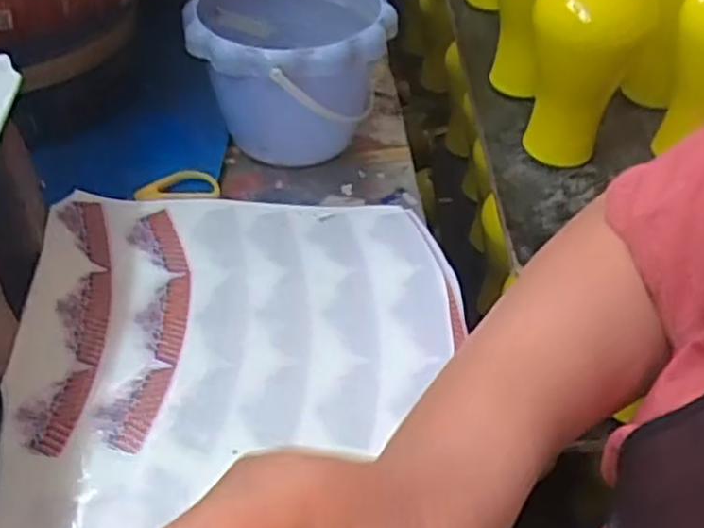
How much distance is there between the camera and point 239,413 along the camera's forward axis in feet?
1.416

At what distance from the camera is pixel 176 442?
0.418 m

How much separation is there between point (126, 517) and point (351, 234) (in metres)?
0.264

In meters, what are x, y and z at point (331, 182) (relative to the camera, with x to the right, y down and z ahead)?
(-0.017, -0.065, 0.611)

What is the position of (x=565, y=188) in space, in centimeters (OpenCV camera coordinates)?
(20.6, -7.2, 74.0)

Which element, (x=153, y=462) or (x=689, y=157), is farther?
(x=153, y=462)

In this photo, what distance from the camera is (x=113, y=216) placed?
0.539 meters

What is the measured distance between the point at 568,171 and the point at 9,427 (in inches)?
22.29

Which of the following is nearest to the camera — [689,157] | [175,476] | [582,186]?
[689,157]

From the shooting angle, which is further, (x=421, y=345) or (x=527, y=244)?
(x=527, y=244)

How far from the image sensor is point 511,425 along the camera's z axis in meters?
0.292

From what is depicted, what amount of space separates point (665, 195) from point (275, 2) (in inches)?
16.19

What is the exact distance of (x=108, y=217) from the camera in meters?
0.536

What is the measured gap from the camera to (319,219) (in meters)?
0.572

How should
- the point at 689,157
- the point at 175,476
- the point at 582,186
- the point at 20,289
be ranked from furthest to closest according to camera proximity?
the point at 582,186, the point at 20,289, the point at 175,476, the point at 689,157

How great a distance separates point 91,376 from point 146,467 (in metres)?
0.076

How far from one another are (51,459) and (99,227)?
0.183m

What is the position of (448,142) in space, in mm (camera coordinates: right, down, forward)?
(156, -197, 1242)

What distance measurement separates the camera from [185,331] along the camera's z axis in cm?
47.8

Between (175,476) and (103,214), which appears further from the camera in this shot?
(103,214)

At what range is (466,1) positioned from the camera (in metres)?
1.115

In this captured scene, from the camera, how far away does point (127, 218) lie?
1.778ft
